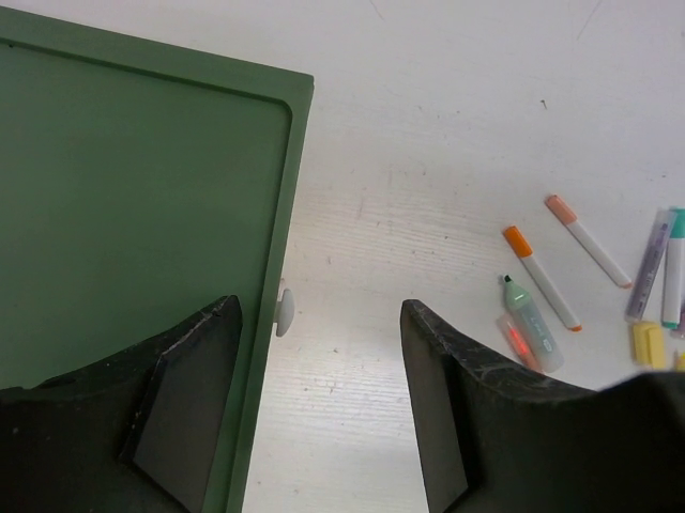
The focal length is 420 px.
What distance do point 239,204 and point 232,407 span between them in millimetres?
75

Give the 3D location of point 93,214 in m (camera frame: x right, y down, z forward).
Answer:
(-0.086, -0.017, 0.149)

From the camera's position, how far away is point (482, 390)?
6.8 centimetres

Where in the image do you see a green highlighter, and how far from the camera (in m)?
[527, 321], 0.395 m

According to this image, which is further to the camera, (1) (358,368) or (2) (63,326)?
(1) (358,368)

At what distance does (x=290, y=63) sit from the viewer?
1.200 feet

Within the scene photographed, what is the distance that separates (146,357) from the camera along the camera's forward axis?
90 millimetres

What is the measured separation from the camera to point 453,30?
0.388 m

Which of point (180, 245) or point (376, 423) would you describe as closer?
point (180, 245)

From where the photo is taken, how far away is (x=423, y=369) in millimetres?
109

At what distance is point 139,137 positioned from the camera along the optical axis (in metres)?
0.151

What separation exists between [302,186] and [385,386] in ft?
0.645

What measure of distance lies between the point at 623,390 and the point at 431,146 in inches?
14.72

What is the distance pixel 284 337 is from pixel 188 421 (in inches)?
10.72

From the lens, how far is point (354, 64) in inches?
14.75

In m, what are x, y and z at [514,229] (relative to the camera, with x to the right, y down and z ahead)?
(0.170, -0.030, 0.395)

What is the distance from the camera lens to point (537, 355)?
401mm

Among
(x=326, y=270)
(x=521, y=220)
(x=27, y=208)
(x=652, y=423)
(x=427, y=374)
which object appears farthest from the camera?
(x=521, y=220)
